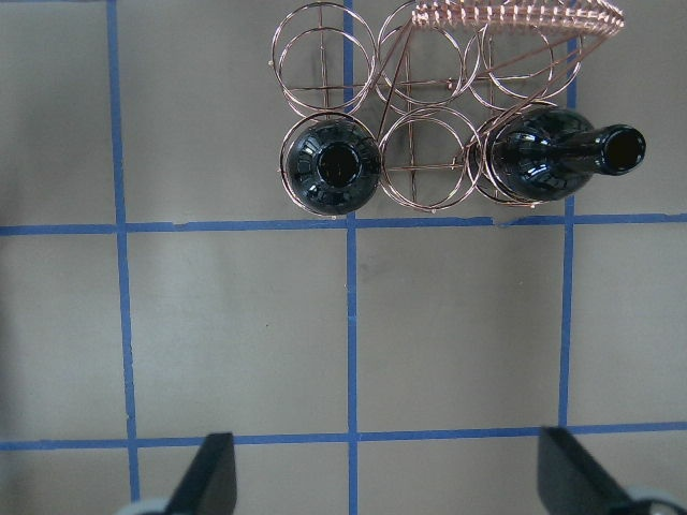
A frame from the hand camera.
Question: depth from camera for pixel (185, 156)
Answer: Approximately 520 mm

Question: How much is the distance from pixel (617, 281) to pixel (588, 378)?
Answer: Approximately 113 mm

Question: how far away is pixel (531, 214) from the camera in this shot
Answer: Approximately 537 mm

